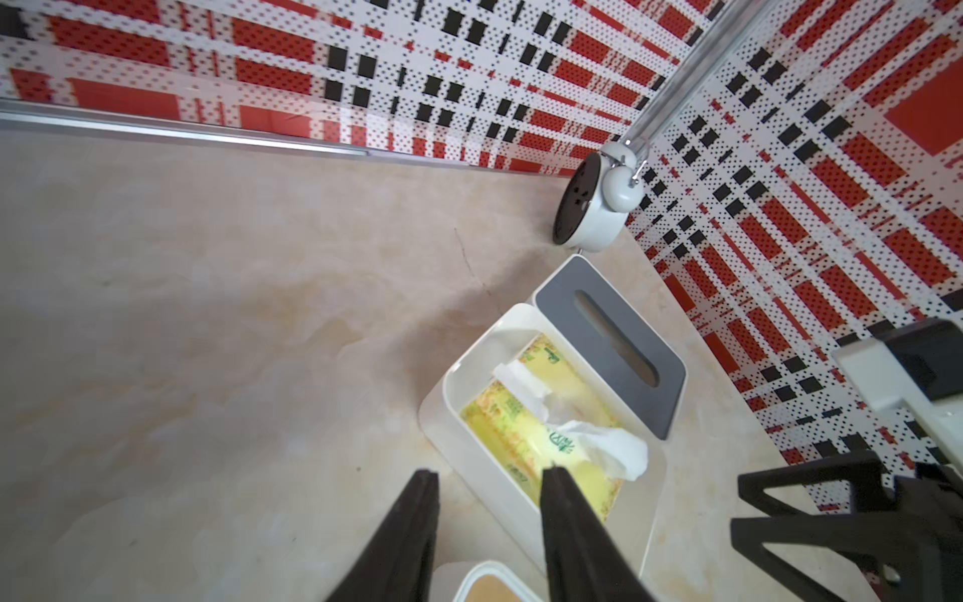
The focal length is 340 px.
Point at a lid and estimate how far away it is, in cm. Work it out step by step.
Location: (607, 331)
Opposite edges: (553, 274), (676, 406)
Span in pixels = √((676 - 553)² + (406 - 274)²) = 180 px
True span ≈ 17.2 cm
Distance from the camera = focal length · true span / span in pixels = 340 · 17.2 / 180 = 32.5 cm
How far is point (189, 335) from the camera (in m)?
0.23
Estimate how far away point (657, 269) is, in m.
0.64
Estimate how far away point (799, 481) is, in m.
0.23
